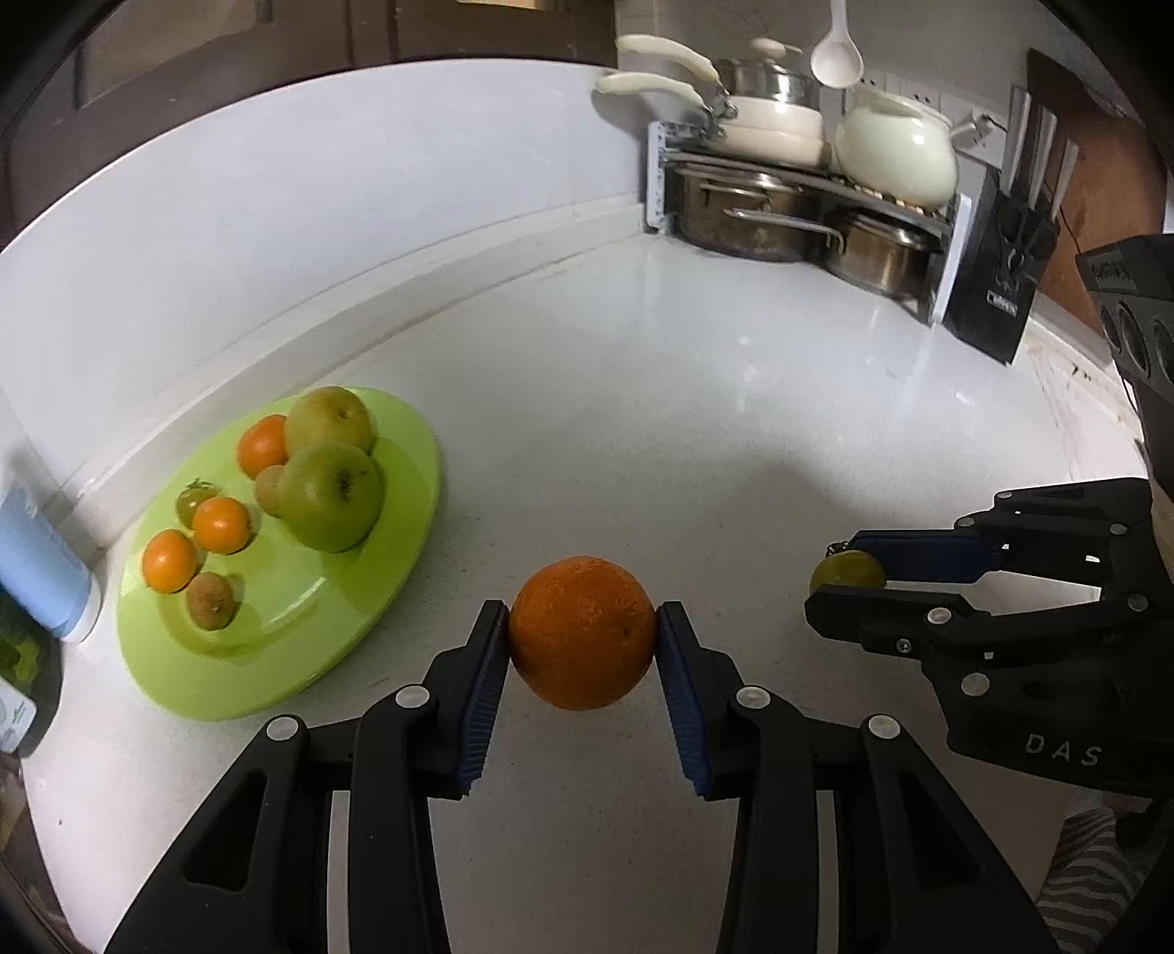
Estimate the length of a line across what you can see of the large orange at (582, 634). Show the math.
Real span ≈ 3.9 cm
Endpoints: (582, 556), (582, 709)
Apparent span = 709 - 556 = 153 px
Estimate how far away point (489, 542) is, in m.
0.20
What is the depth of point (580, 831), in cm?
11.8
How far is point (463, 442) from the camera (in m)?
0.25
